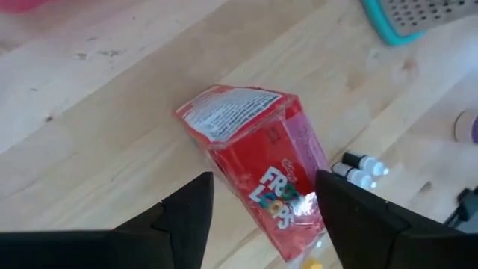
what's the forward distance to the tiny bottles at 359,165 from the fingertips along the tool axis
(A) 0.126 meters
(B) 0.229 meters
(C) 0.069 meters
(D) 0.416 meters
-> A
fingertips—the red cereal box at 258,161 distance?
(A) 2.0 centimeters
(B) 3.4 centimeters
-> A
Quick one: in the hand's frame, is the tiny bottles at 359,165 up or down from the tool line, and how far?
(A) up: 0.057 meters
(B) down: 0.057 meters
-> B
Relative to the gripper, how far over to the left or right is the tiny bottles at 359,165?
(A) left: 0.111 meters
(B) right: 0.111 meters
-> B
